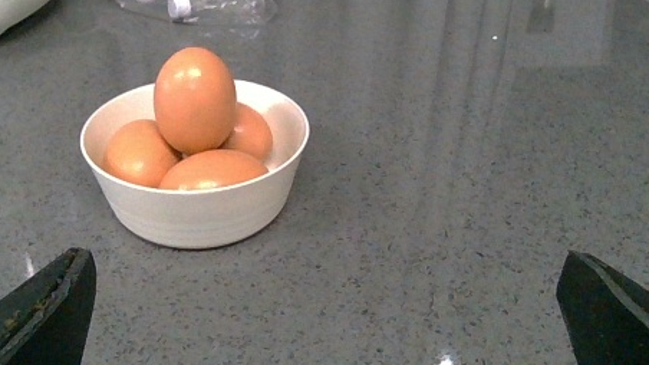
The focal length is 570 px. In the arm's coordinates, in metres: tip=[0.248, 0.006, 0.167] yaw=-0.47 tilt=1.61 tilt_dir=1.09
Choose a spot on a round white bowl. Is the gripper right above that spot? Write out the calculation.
Round white bowl: at (195, 216)
Going straight down, the gripper lands: below the image
Error right in the image: about -0.044 m
Error up in the image: about 0.139 m
Image right, in the arm's axes = (cos(yaw), sin(yaw)) = (cos(-0.47), sin(-0.47)) = (0.892, -0.453)
Image up, in the arm's axes = (-sin(yaw), cos(yaw)) = (0.453, 0.892)
Move = error right * image right + error up * image up = -0.044 * (0.892, -0.453) + 0.139 * (0.453, 0.892) = (0.024, 0.144) m
Goal = tip + move = (0.248, 0.006) + (0.024, 0.144) = (0.272, 0.150) m
Length of the move = sqrt(0.024^2 + 0.144^2) = 0.146 m
Lined up (within 0.02 m)? 0.146 >= 0.02, so no
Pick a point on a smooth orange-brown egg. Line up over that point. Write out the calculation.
Smooth orange-brown egg: at (194, 98)
Going straight down, the gripper lands: below the image
Error right in the image: about -0.046 m
Error up in the image: about 0.181 m
Image right, in the arm's axes = (cos(yaw), sin(yaw)) = (cos(-0.47), sin(-0.47)) = (0.892, -0.453)
Image up, in the arm's axes = (-sin(yaw), cos(yaw)) = (0.453, 0.892)
Move = error right * image right + error up * image up = -0.046 * (0.892, -0.453) + 0.181 * (0.453, 0.892) = (0.041, 0.182) m
Goal = tip + move = (0.248, 0.006) + (0.041, 0.182) = (0.289, 0.188) m
Length of the move = sqrt(0.041^2 + 0.182^2) = 0.187 m
Already lined up (within 0.02 m)? 0.187 >= 0.02, so no
